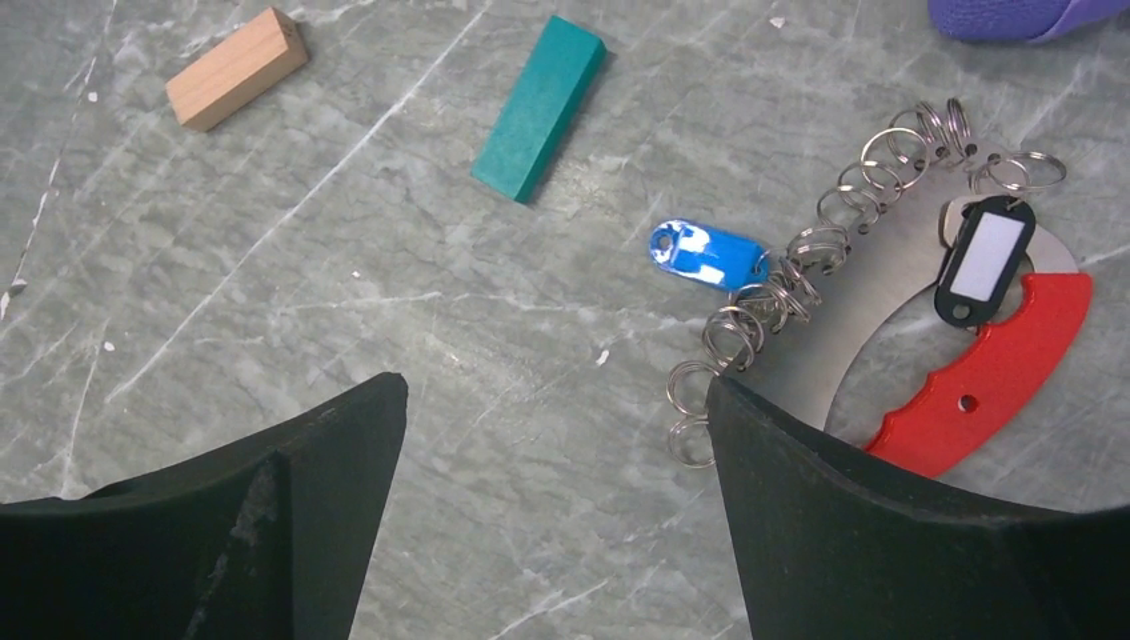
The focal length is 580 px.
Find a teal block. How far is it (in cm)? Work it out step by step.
Position in the image: (563, 66)
Endpoints: (510, 94), (568, 125)
Apparent span = √((568 − 510)² + (125 − 94)²) = 66 px
Actual span ≈ 2.8 cm
Depth = focal length × actual span ÷ apparent span = 580 × 2.8 ÷ 66 = 24.6 cm
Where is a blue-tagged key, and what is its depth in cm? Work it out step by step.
Position in the image: (700, 252)
Endpoints: (650, 237), (767, 274)
Apparent span = √((767 − 650)² + (274 − 237)²) = 123 px
Actual span ≈ 5.0 cm
Depth = focal length × actual span ÷ apparent span = 580 × 5.0 ÷ 123 = 23.6 cm
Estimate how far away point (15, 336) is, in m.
0.351
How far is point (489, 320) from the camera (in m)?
0.268
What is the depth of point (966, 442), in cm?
21.1
